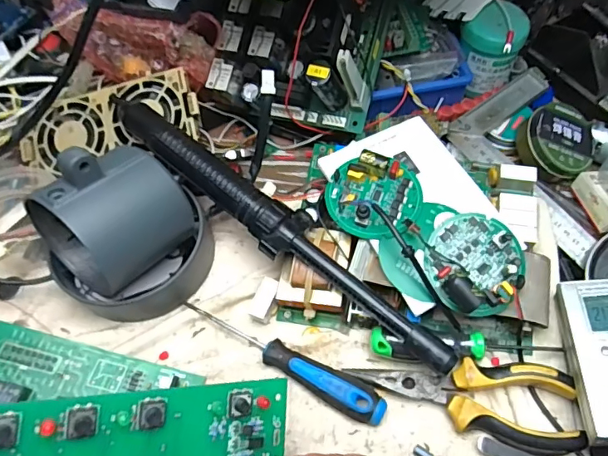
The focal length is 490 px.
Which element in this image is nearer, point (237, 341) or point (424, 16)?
point (237, 341)

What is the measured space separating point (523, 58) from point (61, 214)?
443mm

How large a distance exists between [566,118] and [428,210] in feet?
0.560

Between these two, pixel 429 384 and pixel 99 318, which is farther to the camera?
pixel 99 318

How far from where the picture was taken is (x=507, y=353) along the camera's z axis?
0.346 meters

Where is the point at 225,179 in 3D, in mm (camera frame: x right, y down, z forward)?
(-55, -35, 368)

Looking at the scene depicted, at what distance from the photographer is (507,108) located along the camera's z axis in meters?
0.434

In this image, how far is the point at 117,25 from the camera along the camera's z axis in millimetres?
399

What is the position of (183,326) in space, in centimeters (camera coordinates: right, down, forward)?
(-8.6, 7.2, 38.2)

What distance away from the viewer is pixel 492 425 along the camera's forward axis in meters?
0.310

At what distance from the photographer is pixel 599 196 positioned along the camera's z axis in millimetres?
384

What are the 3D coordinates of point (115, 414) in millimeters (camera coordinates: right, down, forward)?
(-88, 89, 254)

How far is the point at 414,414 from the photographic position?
33.3cm

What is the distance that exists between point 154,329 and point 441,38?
0.355m

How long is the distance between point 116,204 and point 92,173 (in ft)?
0.077

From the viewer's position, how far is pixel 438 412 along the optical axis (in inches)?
13.06

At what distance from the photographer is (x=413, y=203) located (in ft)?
1.177

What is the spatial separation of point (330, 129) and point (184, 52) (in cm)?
13.0

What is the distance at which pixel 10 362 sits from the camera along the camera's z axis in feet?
1.129

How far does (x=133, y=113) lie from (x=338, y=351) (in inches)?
9.17

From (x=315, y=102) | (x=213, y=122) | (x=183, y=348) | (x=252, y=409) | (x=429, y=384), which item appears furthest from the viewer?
(x=213, y=122)

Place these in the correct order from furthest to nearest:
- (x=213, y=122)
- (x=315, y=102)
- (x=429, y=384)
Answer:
(x=213, y=122)
(x=315, y=102)
(x=429, y=384)

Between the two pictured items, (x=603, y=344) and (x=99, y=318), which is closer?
(x=603, y=344)
